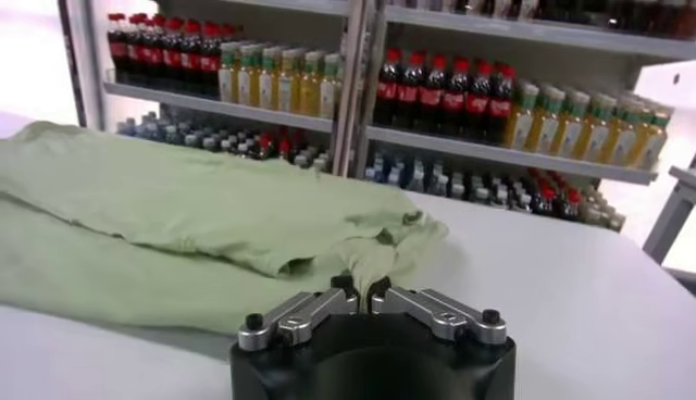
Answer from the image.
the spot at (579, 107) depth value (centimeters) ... 104.1
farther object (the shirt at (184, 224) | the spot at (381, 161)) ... spot at (381, 161)
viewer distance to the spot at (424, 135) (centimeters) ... 114.2
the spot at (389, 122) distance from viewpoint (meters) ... 1.183
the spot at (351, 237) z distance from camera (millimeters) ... 347
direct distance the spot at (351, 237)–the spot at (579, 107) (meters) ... 1.008
